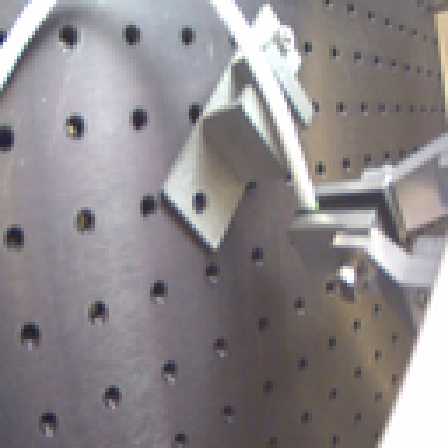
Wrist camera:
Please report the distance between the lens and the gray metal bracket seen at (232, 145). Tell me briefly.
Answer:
Somewhere near 0.142 m.
